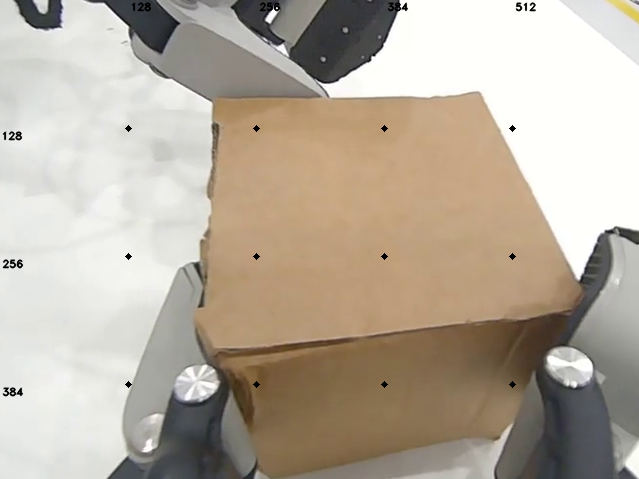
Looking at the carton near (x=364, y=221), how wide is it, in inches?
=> Edge to edge, the carton near (x=364, y=221) spans 3 inches.
